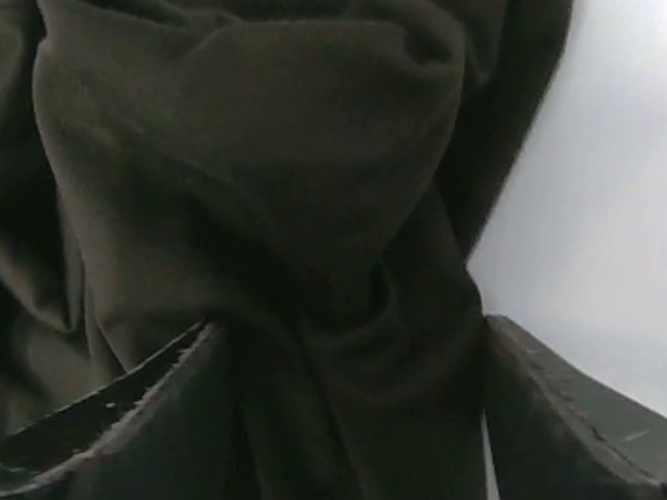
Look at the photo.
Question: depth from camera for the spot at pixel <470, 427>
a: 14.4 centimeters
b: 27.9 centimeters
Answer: a

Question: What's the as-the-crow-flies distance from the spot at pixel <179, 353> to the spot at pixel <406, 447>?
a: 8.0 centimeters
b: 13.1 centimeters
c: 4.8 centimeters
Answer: c

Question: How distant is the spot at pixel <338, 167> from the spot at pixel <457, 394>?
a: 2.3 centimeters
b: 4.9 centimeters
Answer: b

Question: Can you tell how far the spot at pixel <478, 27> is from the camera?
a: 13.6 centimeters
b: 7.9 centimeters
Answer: a

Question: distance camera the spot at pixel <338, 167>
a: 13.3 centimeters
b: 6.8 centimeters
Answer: a

